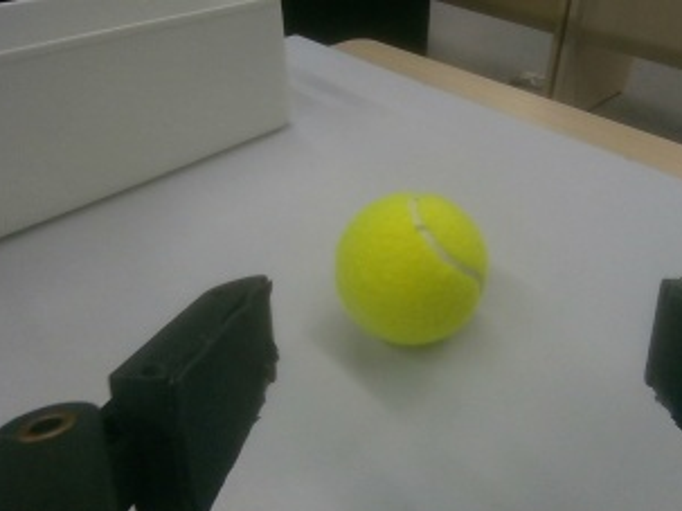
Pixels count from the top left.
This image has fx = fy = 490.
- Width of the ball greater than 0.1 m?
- nope
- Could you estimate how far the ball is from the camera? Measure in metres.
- 0.188 m
